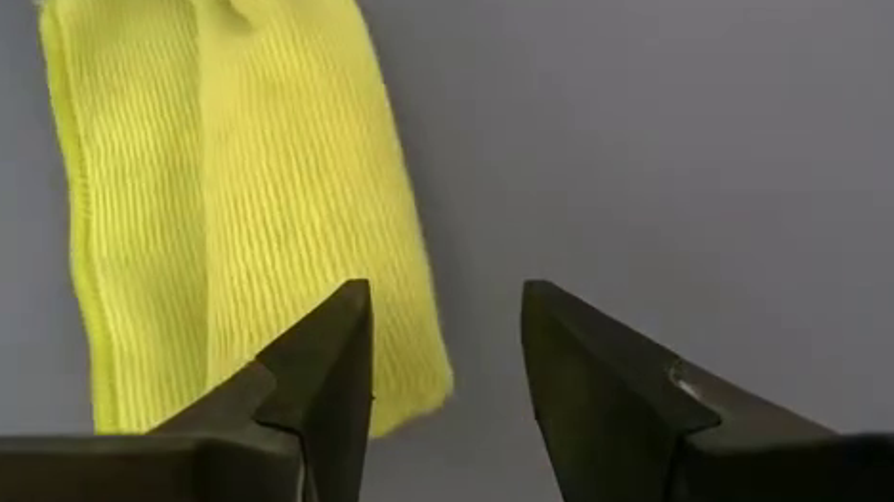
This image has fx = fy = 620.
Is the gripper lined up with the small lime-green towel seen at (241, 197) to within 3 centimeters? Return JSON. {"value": false}
